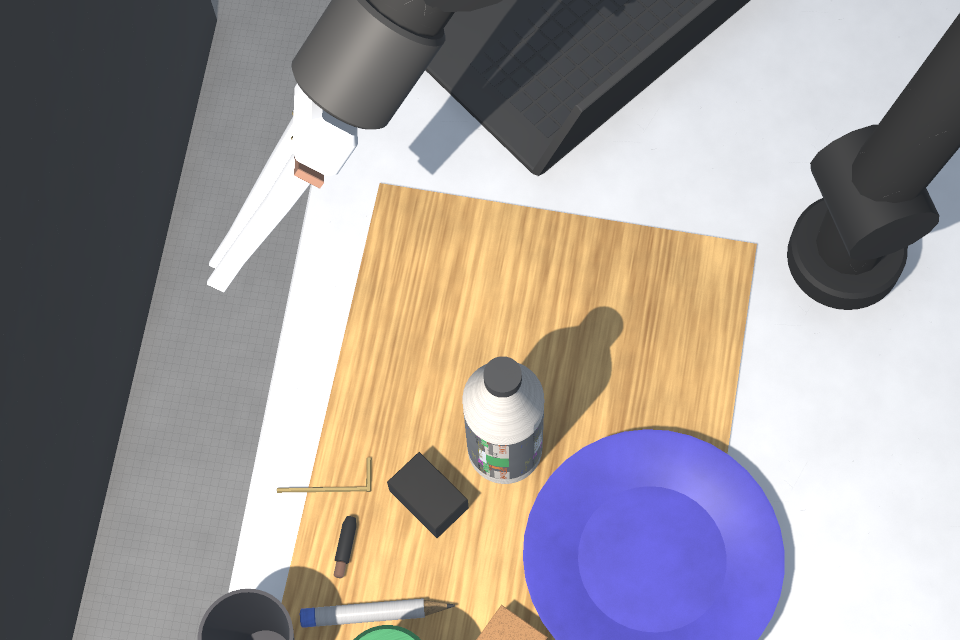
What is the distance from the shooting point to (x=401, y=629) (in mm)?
1303

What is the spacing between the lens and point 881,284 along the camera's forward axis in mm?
1482

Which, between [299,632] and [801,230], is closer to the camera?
[299,632]

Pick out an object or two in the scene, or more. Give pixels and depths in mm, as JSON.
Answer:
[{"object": "box", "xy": [428, 494], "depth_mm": 1422}, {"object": "plug", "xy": [344, 546], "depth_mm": 1426}]

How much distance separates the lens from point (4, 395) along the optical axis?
5.860 feet

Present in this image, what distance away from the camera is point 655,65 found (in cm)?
148.7

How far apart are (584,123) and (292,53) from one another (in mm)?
1092

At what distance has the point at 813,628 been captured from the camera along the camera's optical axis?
1.406 m

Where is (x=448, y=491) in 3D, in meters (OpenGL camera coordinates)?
(-0.027, -0.149, -1.422)

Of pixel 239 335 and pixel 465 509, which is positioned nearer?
pixel 465 509

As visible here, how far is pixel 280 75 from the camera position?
8.021 feet

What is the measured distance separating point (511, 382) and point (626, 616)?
0.859 feet

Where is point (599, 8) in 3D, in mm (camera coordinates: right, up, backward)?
(118, 307, -1619)

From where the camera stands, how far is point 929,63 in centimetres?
122.7

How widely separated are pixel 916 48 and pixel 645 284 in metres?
0.371

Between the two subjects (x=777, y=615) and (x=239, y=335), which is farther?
(x=239, y=335)

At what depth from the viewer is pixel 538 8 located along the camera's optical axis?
1.620 metres

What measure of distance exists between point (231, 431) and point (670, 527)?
95.6 cm
